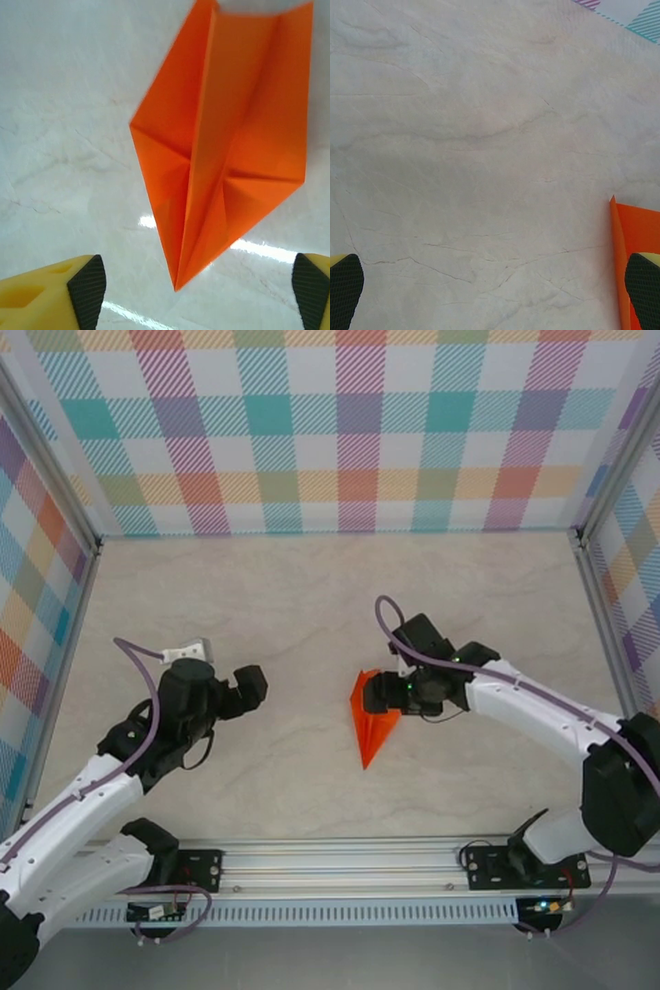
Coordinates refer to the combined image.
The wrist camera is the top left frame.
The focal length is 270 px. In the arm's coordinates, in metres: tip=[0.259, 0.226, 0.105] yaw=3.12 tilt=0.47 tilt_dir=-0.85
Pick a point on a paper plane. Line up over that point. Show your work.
Paper plane: pixel (225, 137)
Where the gripper would land: (240, 206)
Error right in the picture: about -0.007 m
Error up in the picture: about 0.043 m
Picture right, in the arm's axes = (cos(yaw), sin(yaw)) = (cos(3.12), sin(3.12)) = (-1.000, 0.022)
Picture up, in the arm's axes = (-sin(yaw), cos(yaw)) = (-0.022, -1.000)
Move = error right * picture right + error up * picture up = -0.007 * (-1.000, 0.022) + 0.043 * (-0.022, -1.000) = (0.006, -0.043) m
Target = tip + move = (0.259, 0.226) + (0.006, -0.043) = (0.265, 0.183) m
Length of the move = sqrt(0.006^2 + (-0.043)^2) = 0.043 m
Lined up already (within 0.02 m)? 0.043 >= 0.02, so no
